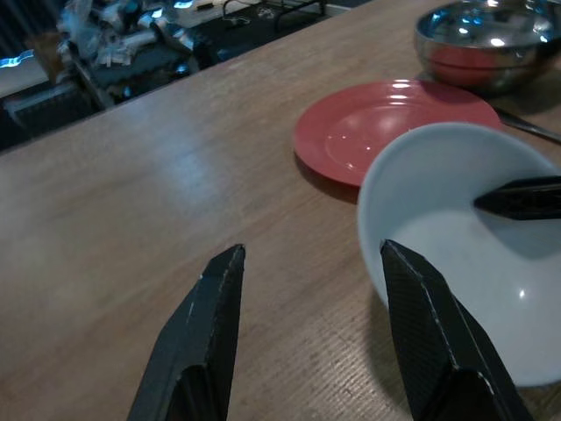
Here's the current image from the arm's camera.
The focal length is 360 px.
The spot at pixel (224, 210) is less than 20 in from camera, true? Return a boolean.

true

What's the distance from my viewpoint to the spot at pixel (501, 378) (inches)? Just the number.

2.5

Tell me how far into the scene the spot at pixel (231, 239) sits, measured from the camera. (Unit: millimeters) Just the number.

314

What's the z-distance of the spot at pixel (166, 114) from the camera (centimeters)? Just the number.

52.8

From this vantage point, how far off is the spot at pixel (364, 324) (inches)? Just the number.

9.4

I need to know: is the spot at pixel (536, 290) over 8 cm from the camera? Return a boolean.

true

